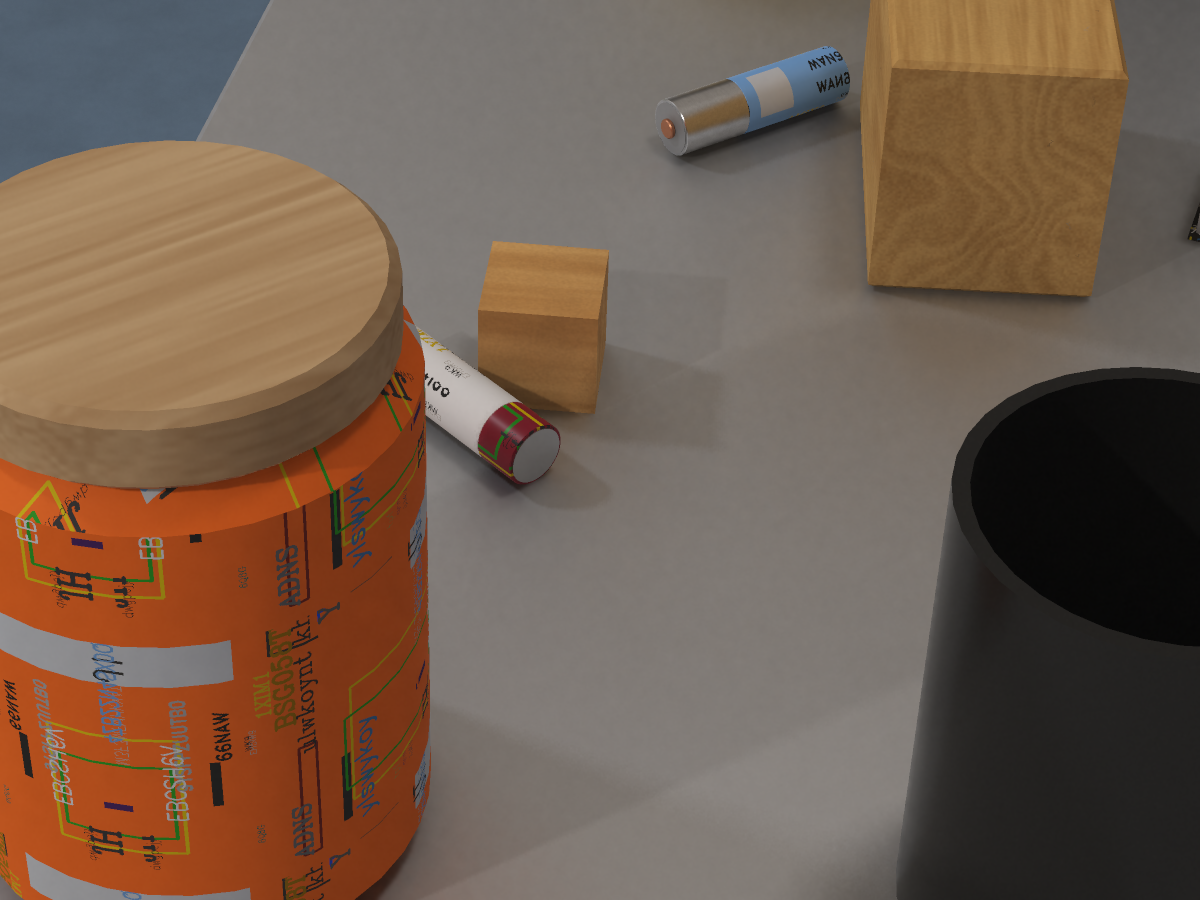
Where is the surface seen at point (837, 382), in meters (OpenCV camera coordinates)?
(0.053, -0.015, 0.611)

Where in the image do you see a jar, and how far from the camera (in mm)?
(207, 531), 415 mm

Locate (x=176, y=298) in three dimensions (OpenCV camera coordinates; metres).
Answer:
(-0.065, -0.023, 0.427)

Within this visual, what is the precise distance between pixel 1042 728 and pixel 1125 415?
2.58 inches

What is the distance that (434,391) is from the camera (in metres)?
0.59

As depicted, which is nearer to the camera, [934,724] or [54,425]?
[54,425]

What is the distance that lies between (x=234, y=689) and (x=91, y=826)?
41mm

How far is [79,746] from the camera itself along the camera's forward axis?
44.5cm

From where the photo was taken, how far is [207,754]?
1.458 ft

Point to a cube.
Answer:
(544, 324)

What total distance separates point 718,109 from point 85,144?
1316 millimetres

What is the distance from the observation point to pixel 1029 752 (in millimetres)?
435

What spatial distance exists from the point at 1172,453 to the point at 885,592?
0.323ft

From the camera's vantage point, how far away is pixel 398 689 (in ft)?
1.53

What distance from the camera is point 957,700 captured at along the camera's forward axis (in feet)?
1.47

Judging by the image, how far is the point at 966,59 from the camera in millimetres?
602

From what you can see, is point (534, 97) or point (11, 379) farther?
point (534, 97)

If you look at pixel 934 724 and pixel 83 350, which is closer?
pixel 83 350

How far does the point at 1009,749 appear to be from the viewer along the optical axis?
1.438ft
